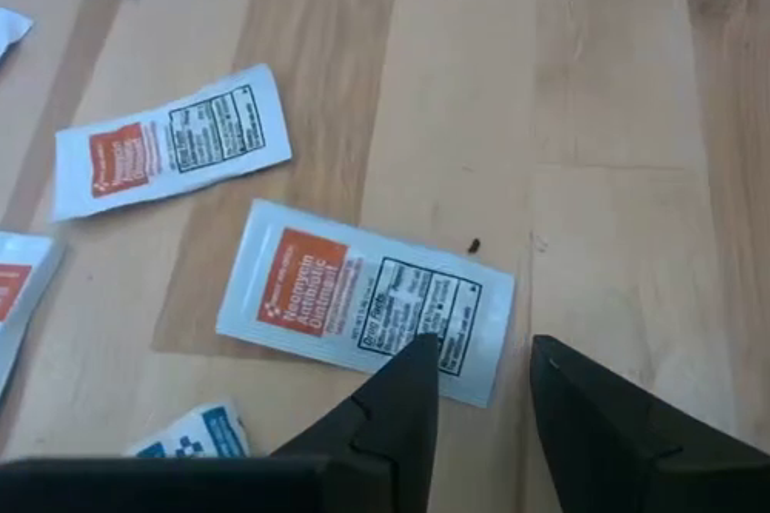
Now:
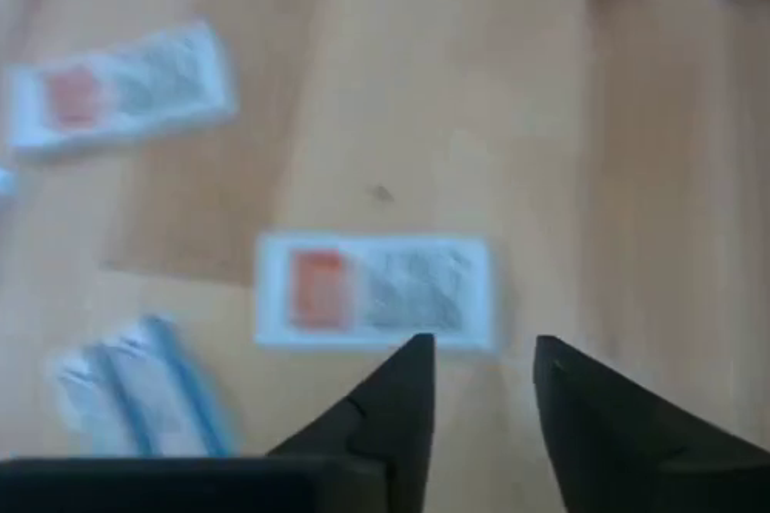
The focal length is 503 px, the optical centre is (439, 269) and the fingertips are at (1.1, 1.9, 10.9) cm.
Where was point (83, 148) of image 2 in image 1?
[130, 212]
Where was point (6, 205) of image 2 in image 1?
[49, 281]
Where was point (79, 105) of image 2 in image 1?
[126, 165]
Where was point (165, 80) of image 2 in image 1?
[223, 132]
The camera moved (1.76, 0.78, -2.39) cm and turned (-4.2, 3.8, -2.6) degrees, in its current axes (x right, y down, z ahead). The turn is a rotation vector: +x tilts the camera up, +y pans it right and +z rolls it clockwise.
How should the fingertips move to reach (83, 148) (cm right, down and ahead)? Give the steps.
Match in image 1: (130, 212)
Lens distortion: small
With the camera's turn undone = (130, 212) rotated by (4.2, -3.8, 2.6) degrees = (82, 155)
Parallax in y = 155 − 148 = 7 px, too small to triangulate
Depth by eye ≈ 14.7 cm
Right of the camera = (x − centre x) × depth ÷ focal length = (83 − 439) × 14.7 ÷ 503 = -10.4 cm
Down from the camera = (y − centre y) × depth ÷ focal length = (148 − 269) × 14.7 ÷ 503 = -3.5 cm
Offset = (right, down, depth) − fingertips = (-10.4, -3.5, 14.7) − (1.1, 1.9, 10.9) = (-11.5, -5.4, 3.8) cm
Is that point where the fingertips would close? no
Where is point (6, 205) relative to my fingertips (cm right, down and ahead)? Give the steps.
Match in image 1: (49, 281)
Lens distortion: small
With the camera's turn undone = (49, 281) rotated by (4.2, -3.8, 2.6) degrees = (-8, 224)
Parallax in y = 224 − 205 = 19 px
Pixels from centre = 224 − 269 = -45 px
Depth = (focal length × move down − pixels from centre × move ahead) ÷ parallax = (503 × 0.78 − (-45) × (-2.39)) ÷ 19 = (392.34 − 107.55) ÷ 19 = 284.79 ÷ 19 = 15.0 cm
Right of the camera = (x − centre x) × depth ÷ focal length = (6 − 439) × 15.0 ÷ 503 = -12.9 cm
Down from the camera = (y − centre y) × depth ÷ focal length = (205 − 269) × 15.0 ÷ 503 = -1.9 cm
Offset = (right, down, depth) − fingertips = (-12.9, -1.9, 15.0) − (1.1, 1.9, 10.9) = (-14.0, -3.8, 4.1) cm
Is that point where the fingertips would close? no
